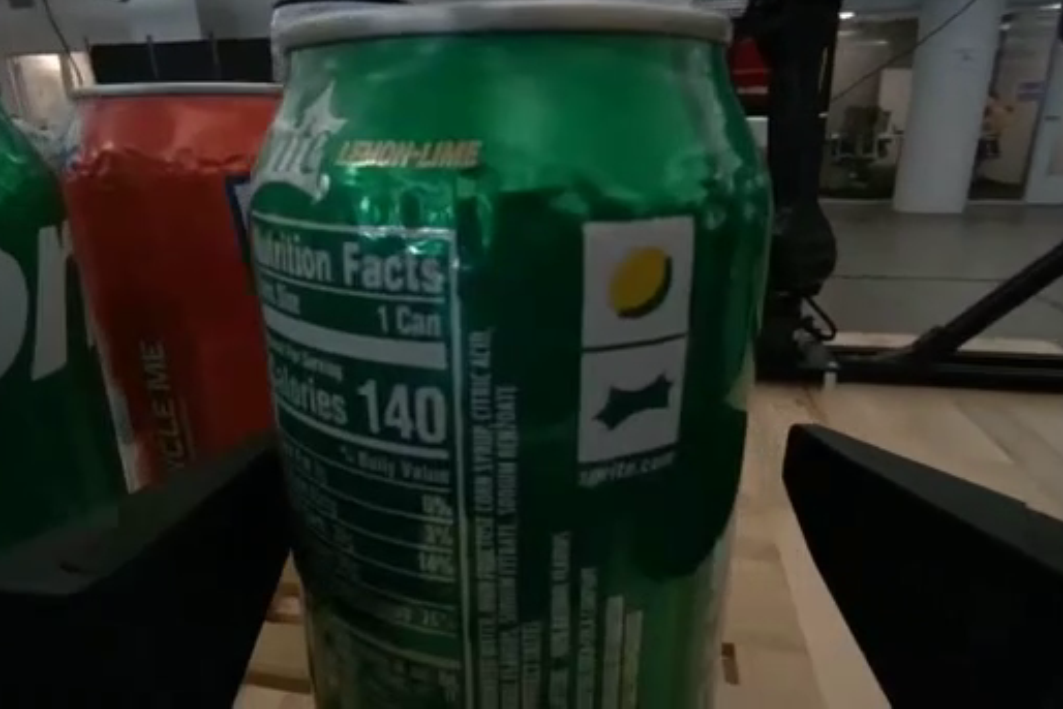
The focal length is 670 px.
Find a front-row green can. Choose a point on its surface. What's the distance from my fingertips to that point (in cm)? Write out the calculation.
Where the fingertips would meet: at (564, 460), depth ~ 11.0 cm
Front-row green can: at (520, 337), depth ~ 6.7 cm
Forward = object depth - fingertip depth = 6.7 - 11.0 = -4.3 cm
Right of the fingertips ~ -0.8 cm
Down from the fingertips ~ -2.0 cm
Total distance = sqrt(forward**2 + right**2 + down**2) = sqrt((-4.3)**2 + (-0.8)**2 + (-2.0)**2) = 4.8 cm
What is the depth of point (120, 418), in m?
0.171
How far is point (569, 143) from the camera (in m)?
0.064
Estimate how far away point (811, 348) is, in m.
0.766
